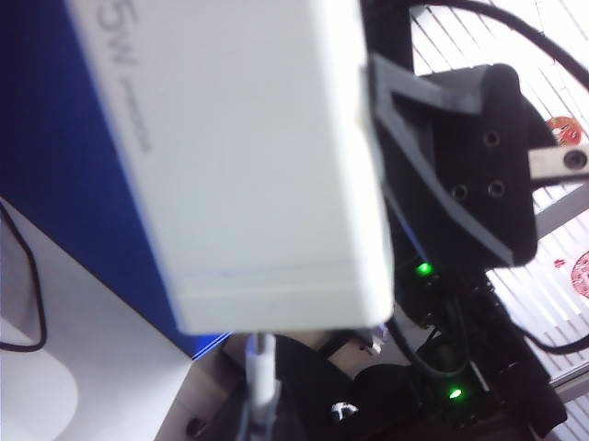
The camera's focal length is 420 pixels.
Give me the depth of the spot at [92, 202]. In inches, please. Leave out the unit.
23.6
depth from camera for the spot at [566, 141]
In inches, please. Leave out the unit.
68.6
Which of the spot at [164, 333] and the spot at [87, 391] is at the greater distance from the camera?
spot at [164, 333]
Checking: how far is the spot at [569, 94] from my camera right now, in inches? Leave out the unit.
66.1
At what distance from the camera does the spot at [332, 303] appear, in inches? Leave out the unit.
3.0
